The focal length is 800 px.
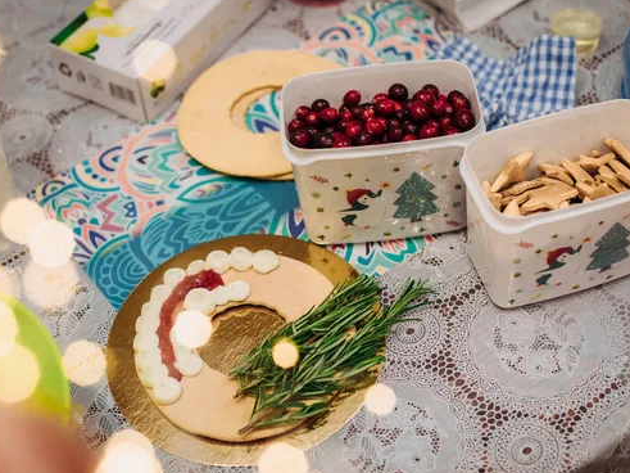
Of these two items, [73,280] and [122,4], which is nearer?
[73,280]

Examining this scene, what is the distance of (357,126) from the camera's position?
927mm

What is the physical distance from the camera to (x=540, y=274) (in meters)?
0.87

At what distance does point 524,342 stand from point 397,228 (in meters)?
0.21

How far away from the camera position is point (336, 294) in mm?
904

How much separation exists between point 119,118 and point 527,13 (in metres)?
0.64

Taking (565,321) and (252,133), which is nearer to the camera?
(565,321)

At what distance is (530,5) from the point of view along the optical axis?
1.25 metres

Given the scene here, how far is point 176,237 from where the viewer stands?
102cm

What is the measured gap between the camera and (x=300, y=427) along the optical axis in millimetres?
839

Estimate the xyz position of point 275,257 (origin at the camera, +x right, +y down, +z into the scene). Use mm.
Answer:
(-48, 26, 964)

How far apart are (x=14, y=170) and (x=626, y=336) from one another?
2.71ft

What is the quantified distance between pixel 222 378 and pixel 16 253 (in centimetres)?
34

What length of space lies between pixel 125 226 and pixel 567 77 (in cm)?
63

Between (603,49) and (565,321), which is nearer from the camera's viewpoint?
(565,321)

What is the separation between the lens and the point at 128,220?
104 cm

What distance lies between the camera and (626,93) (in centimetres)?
109

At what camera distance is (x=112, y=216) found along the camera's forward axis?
3.45 ft

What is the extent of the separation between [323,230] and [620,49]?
56cm

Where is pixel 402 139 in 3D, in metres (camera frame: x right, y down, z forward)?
(0.10, -0.11, 0.91)

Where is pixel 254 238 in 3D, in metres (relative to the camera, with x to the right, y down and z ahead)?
(-0.08, 0.00, 1.00)
